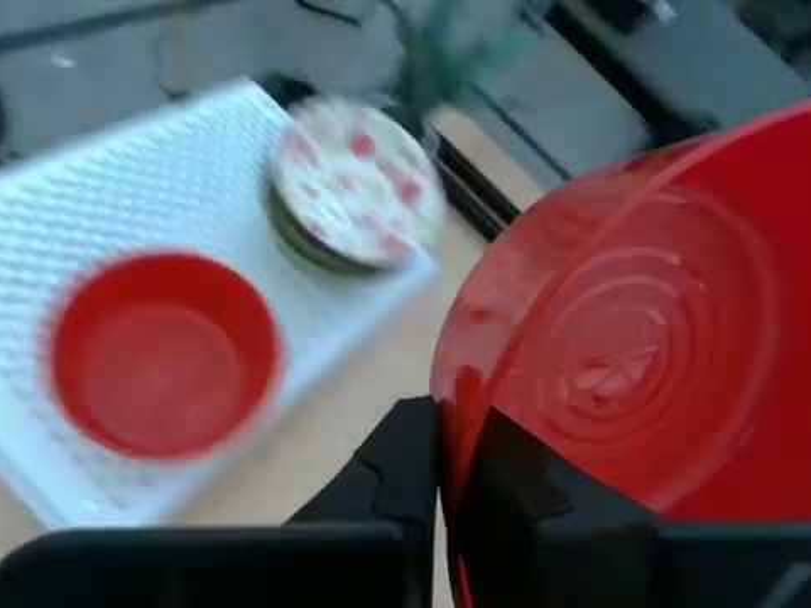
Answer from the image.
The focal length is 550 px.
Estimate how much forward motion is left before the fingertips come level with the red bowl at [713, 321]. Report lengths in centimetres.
3.3 cm
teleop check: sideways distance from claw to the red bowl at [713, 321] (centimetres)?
right: 7.5 cm
